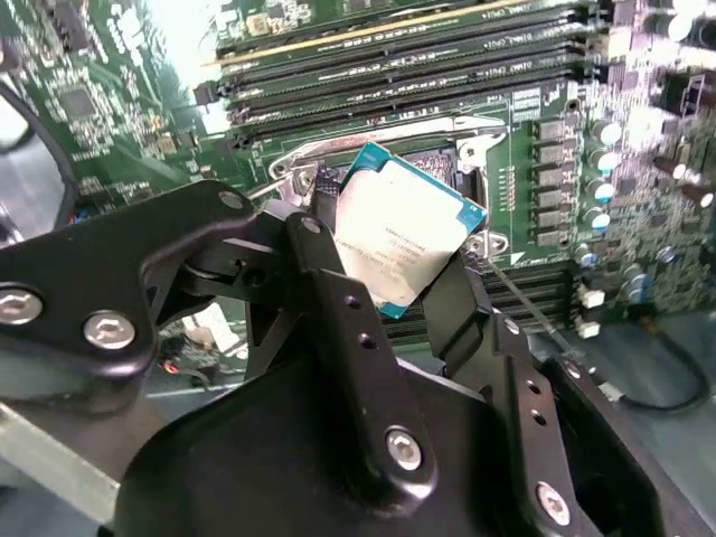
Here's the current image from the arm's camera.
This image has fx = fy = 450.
how far is the surface at (x=634, y=517) from the cpu seen at (x=402, y=235) in real life
Answer: about 9.2 cm
Looking at this photo, what's the depth of the cpu seen at (x=402, y=235)?
Answer: about 14.4 cm
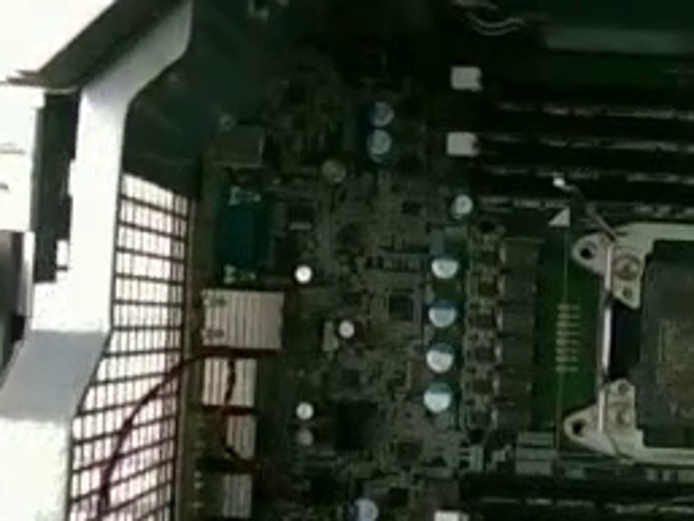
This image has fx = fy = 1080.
how far is the motherboard seen at (x=347, y=441) from the surface at (x=206, y=357) in real life
Answer: about 5.3 cm
Looking at this photo, what's the depth of the motherboard seen at (x=347, y=441)?
Answer: about 33.7 cm
